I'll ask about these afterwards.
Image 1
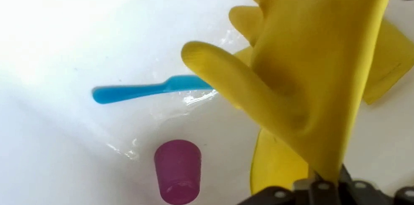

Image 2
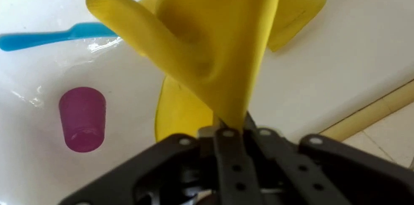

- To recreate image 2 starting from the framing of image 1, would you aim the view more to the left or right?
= right
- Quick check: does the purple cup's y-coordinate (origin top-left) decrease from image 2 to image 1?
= no
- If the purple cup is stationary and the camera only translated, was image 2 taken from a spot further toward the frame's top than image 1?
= no
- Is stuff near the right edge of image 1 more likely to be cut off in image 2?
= no
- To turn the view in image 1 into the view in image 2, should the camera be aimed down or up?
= down
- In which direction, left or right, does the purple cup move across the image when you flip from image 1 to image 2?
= left
